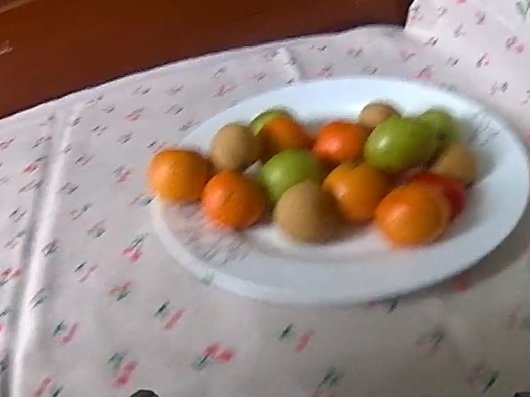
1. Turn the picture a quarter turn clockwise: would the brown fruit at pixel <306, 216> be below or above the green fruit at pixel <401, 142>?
above
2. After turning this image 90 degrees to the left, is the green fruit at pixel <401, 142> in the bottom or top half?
top
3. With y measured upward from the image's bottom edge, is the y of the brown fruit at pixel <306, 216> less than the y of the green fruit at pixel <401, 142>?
yes
